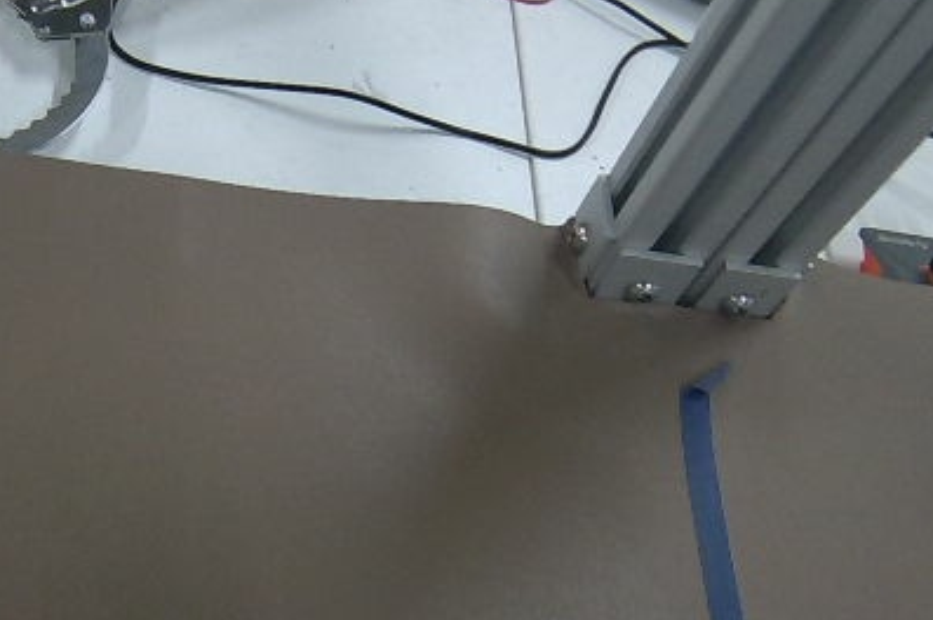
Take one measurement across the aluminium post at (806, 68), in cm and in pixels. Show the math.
Physical size: about 6.7 cm
Endpoints: (710, 6), (919, 142)
Apparent size = sqrt((919 - 710)^2 + (142 - 6)^2) = 249 px
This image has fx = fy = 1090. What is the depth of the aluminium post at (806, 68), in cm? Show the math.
Distance from the camera = focal length * physical size / apparent size = 1090 * 6.7 / 249 = 29.3 cm
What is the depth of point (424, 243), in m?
0.346
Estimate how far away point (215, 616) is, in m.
0.272
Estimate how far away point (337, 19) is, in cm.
55.5
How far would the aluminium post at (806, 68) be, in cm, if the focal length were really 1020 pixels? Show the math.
Distance from the camera = focal length * physical size / apparent size = 1020 * 6.7 / 249 = 27.4 cm
